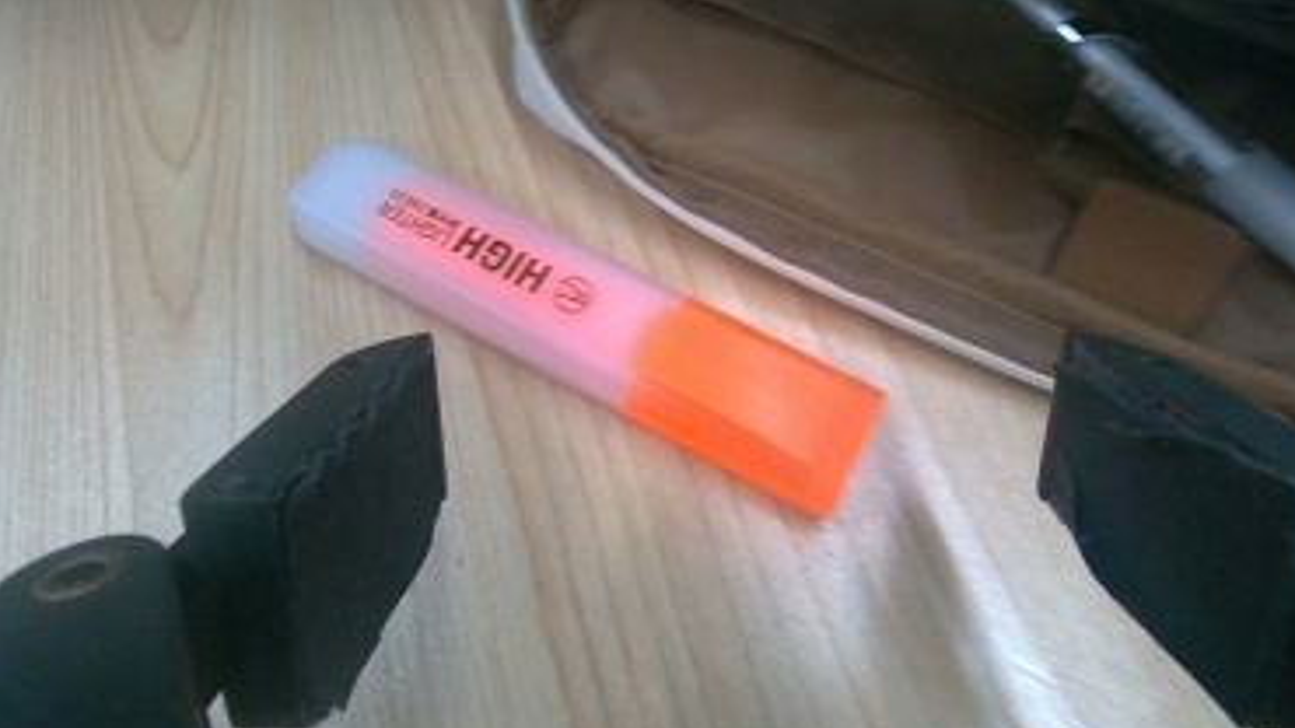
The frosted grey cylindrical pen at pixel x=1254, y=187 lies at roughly 13.7 centimetres from the camera.
